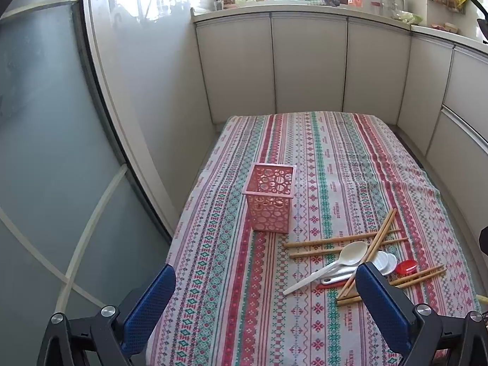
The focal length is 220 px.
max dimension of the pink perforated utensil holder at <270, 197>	121 mm.
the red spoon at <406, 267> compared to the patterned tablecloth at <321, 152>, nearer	The red spoon.
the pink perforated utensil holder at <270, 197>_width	73 mm.
